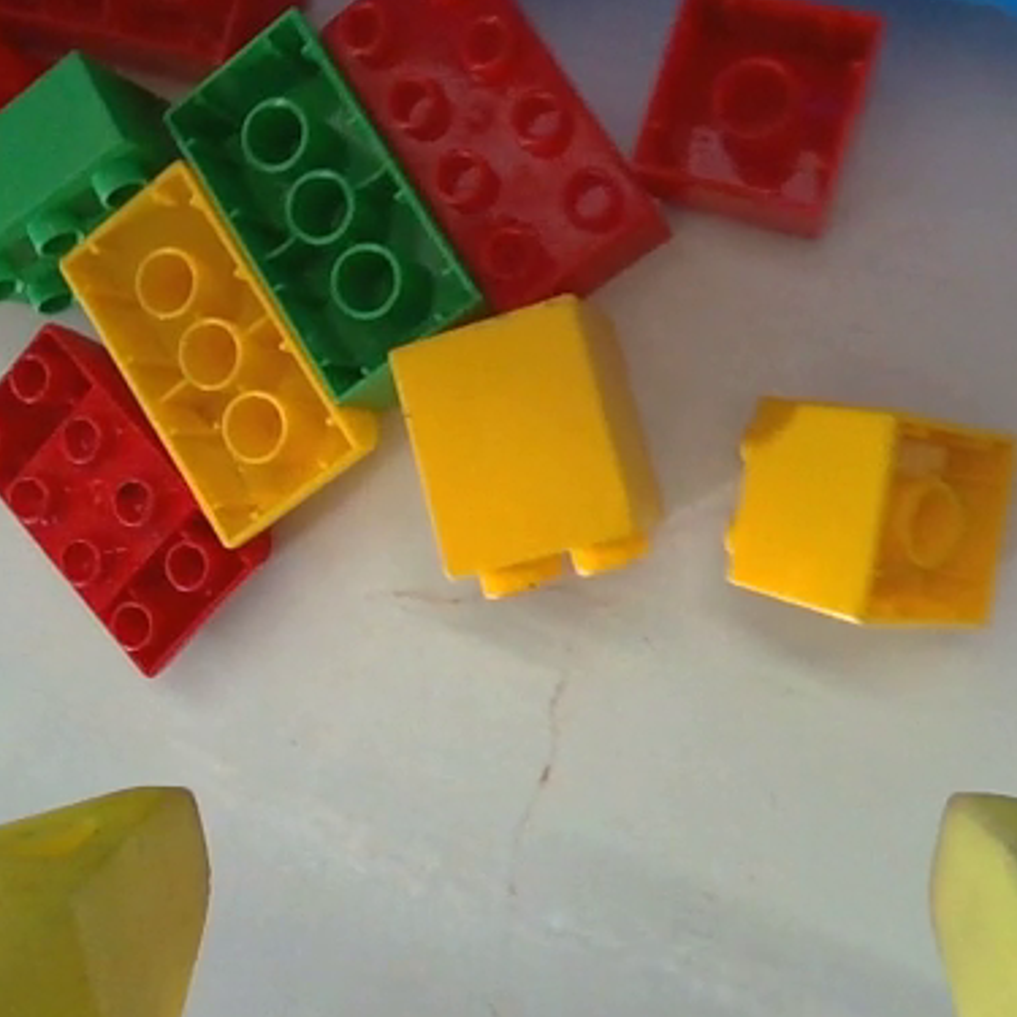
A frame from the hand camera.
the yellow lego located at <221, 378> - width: 3.0 cm.
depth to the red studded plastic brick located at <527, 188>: 17.9 cm.
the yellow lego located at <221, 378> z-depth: 19.3 cm.
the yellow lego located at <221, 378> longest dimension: 6.4 cm.
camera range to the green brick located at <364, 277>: 18.7 cm.
